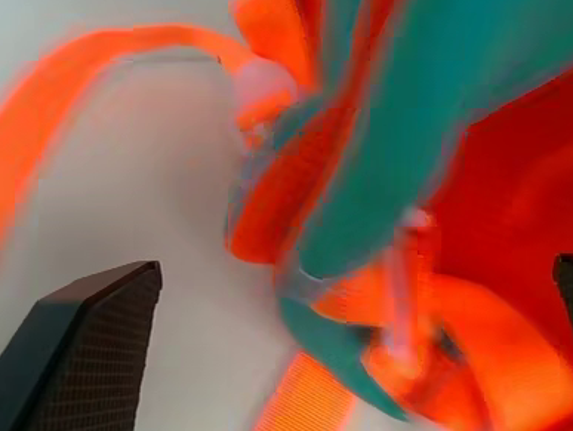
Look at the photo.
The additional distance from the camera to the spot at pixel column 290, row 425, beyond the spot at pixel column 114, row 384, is 10 centimetres.
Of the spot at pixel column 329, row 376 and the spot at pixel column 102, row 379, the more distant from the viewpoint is the spot at pixel column 329, row 376.
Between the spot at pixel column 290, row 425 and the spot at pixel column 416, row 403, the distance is 5 centimetres.
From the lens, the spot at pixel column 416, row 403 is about 15 centimetres away.
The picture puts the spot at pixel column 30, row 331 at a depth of 7 centimetres.
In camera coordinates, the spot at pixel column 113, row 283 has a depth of 8 centimetres.
